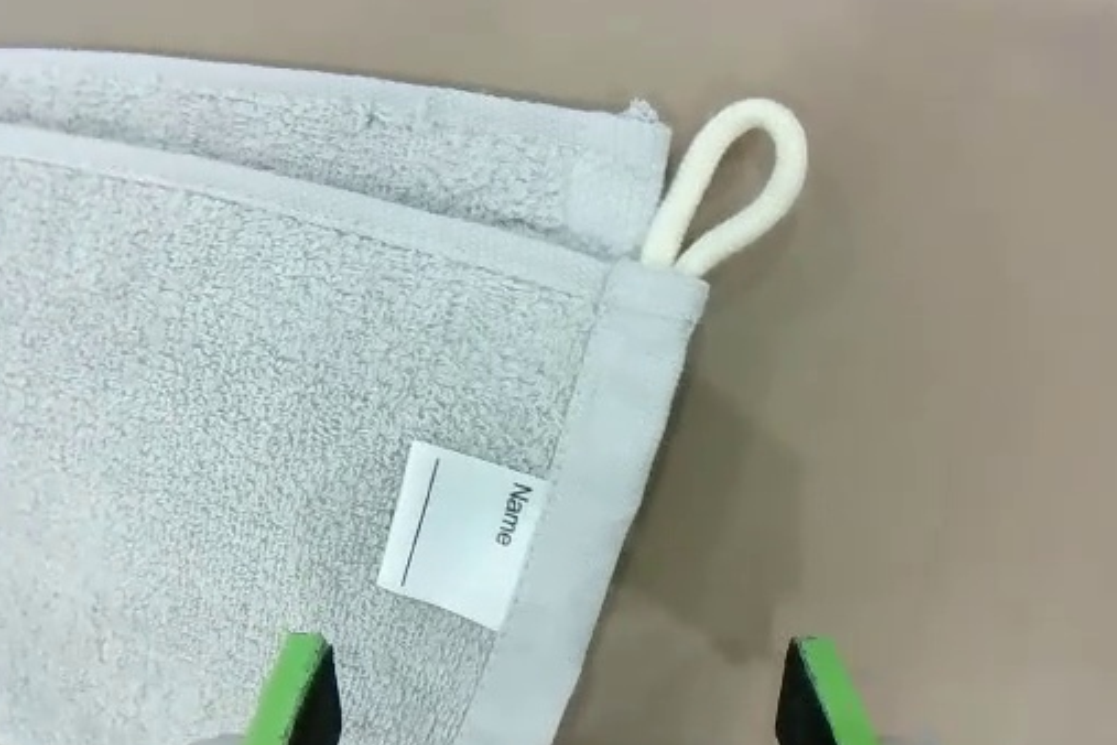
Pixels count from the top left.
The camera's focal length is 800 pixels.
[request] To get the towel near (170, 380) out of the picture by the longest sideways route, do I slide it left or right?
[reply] Right.
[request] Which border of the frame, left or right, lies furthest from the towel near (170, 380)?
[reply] Right.
